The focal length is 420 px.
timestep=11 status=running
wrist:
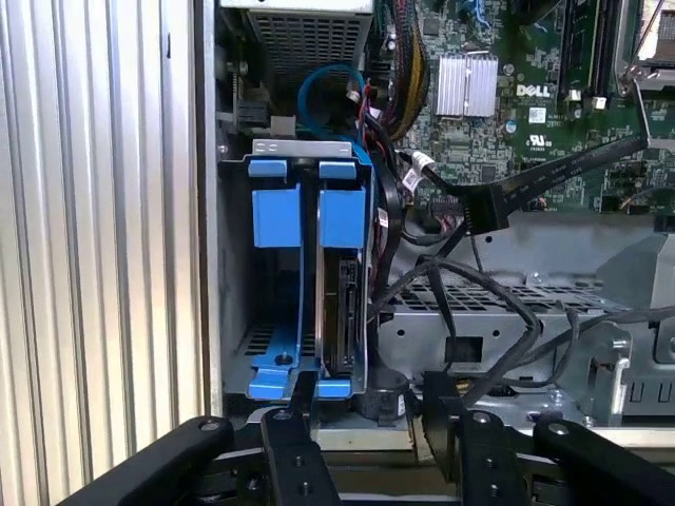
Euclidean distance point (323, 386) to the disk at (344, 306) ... 39 mm
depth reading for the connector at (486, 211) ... 134 mm
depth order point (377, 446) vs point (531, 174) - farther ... Point (377, 446)
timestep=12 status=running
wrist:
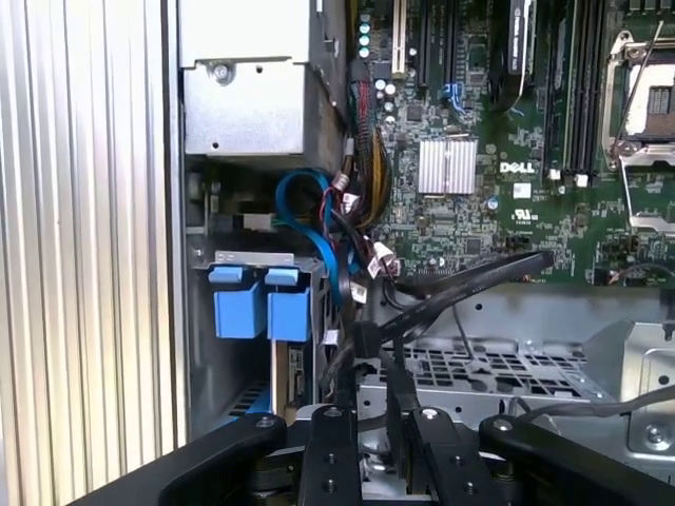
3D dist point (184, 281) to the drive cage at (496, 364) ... 240 mm
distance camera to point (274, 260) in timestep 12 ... 221 mm
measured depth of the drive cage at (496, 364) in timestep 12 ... 324 mm
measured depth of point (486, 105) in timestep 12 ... 325 mm
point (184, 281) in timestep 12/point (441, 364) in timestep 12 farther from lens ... Point (441, 364) in timestep 12
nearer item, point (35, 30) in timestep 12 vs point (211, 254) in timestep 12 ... Point (211, 254) in timestep 12
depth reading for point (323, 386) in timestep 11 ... 196 mm
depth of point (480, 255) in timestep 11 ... 348 mm
